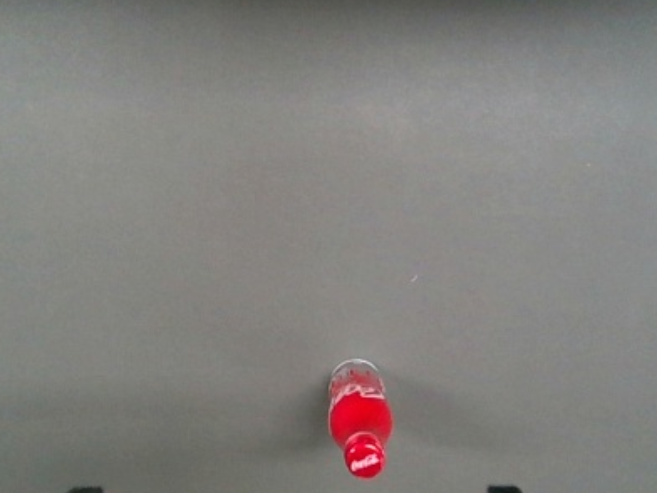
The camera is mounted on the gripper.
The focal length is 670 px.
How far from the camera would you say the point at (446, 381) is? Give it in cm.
63.8 centimetres

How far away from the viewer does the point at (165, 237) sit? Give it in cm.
62.2 centimetres

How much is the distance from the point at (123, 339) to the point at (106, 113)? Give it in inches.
8.3 inches

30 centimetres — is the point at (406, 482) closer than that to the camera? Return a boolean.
False

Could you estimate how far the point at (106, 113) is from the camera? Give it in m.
0.609 metres

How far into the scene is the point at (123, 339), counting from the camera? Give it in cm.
63.2 centimetres

